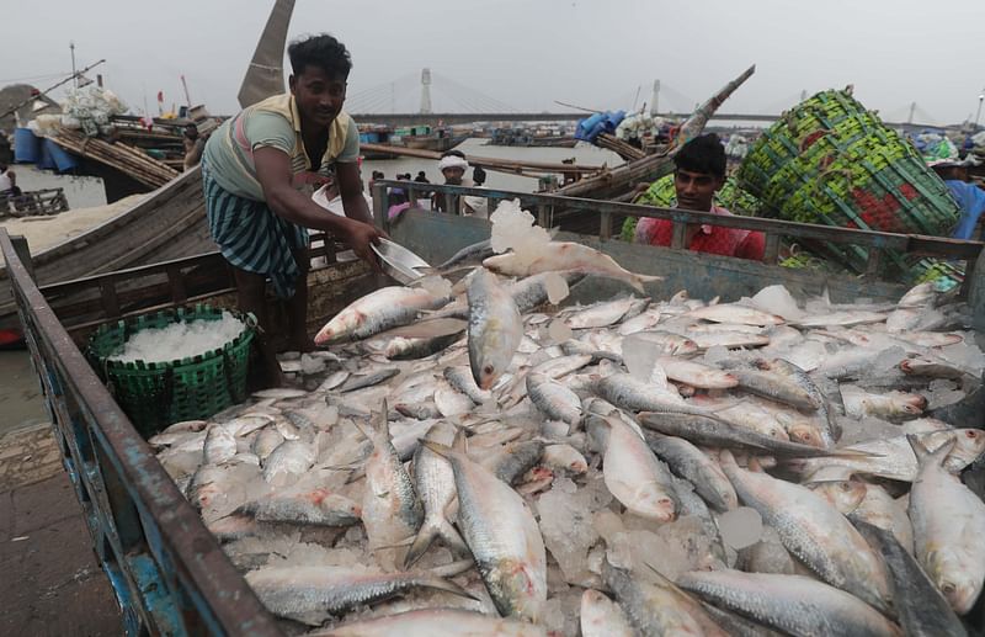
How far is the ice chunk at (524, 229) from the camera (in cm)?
260.0
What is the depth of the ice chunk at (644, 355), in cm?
239.3
